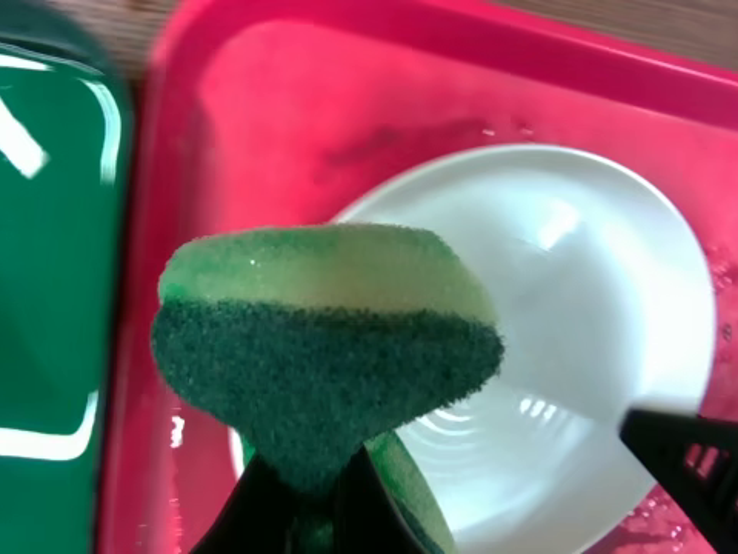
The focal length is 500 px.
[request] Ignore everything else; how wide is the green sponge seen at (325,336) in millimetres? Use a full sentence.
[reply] Edge to edge, the green sponge seen at (325,336) spans 44 mm.
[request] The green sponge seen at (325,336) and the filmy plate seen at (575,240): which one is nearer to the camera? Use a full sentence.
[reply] Between the green sponge seen at (325,336) and the filmy plate seen at (575,240), the one that comes first in depth is the green sponge.
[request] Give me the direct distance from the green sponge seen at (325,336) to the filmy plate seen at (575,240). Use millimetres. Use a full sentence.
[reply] A straight line from the green sponge seen at (325,336) to the filmy plate seen at (575,240) would be 161 mm long.
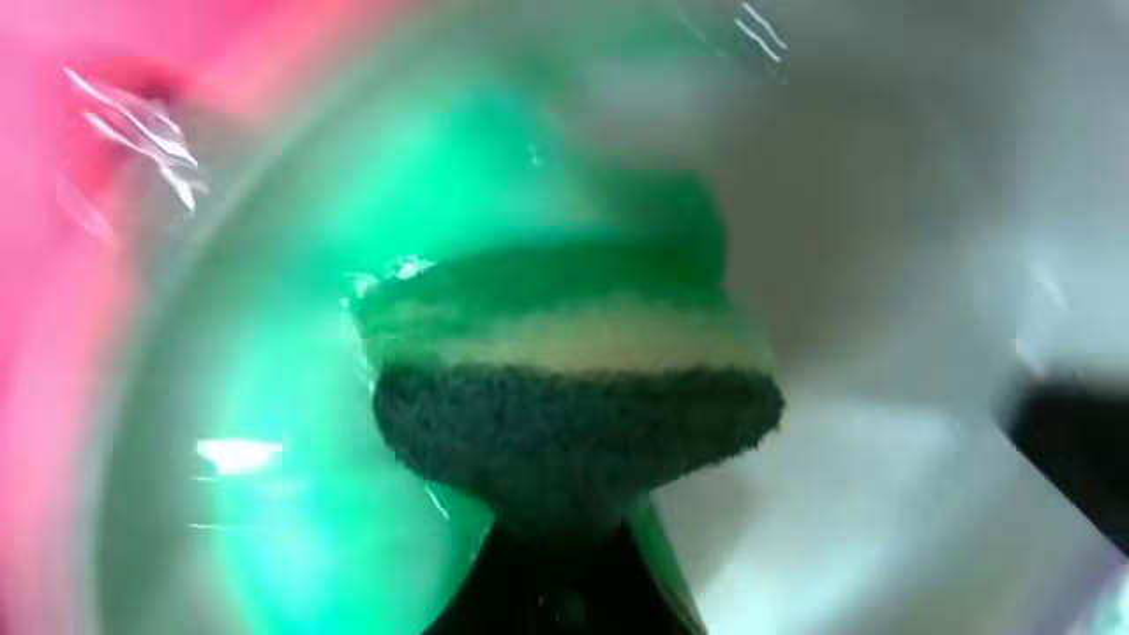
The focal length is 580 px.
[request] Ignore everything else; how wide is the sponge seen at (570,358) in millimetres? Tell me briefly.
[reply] Edge to edge, the sponge seen at (570,358) spans 56 mm.
